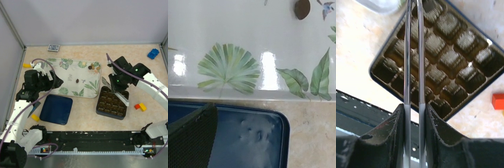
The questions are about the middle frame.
how far point x=322, y=3 from the lid at x=233, y=152
Answer: about 23.0 centimeters
the depth at the lid at x=233, y=152?
Answer: about 31.2 centimeters
How far off is point x=301, y=129 from whoever took this picture?
Answer: about 34.4 centimeters
What depth would a depth sensor at the camera report for point x=322, y=3?
Answer: about 34.5 centimeters
Say how far point x=249, y=23 is from point x=176, y=47.
Answer: about 8.7 centimeters
Check whether the distance from the camera to point x=224, y=65 exceeds 18 centimeters. Answer yes or no.
Answer: yes
Q: distance between point x=285, y=153 and point x=224, y=65?
Answer: about 13.7 centimeters
